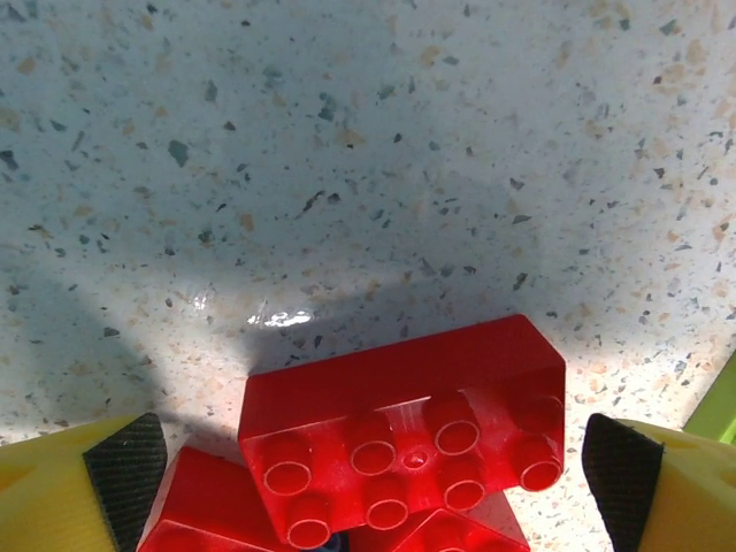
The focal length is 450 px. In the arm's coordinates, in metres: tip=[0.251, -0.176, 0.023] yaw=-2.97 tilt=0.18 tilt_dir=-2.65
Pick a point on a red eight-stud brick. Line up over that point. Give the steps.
Red eight-stud brick: at (403, 426)
Going straight down, the gripper lands at: (374, 439)
Offset right in the image ≈ 0.005 m
Offset up in the image ≈ 0.008 m
Image right, in the arm's axes = (cos(yaw), sin(yaw)) = (cos(-2.97), sin(-2.97)) = (-0.985, -0.171)
Image up, in the arm's axes = (-sin(yaw), cos(yaw)) = (0.171, -0.985)
Move = offset right · image right + offset up · image up = 0.005 · (-0.985, -0.171) + 0.008 · (0.171, -0.985) = (-0.004, -0.009) m
Target = tip + move = (0.251, -0.176) + (-0.004, -0.009) = (0.247, -0.185) m
Length of the move = √((-0.004)² + (-0.009)²) = 0.010 m
Lined up before moving (within 0.02 m)? 0.010 < 0.02, so yes
